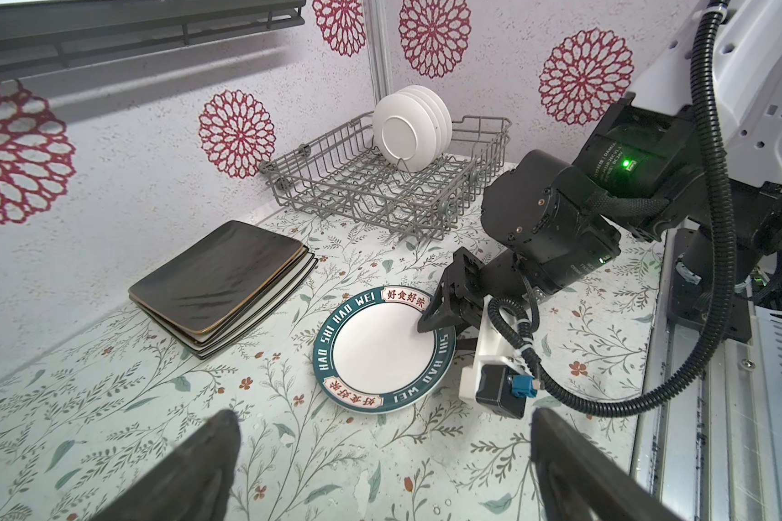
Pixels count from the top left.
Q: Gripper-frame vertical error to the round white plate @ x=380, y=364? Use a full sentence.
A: The up/down offset of the round white plate @ x=380, y=364 from the tool axis, in the gripper's frame, is 20.4 cm down.
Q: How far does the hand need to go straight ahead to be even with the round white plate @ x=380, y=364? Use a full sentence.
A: In the gripper's forward direction, the gap from the tips to the round white plate @ x=380, y=364 measures 22.3 cm.
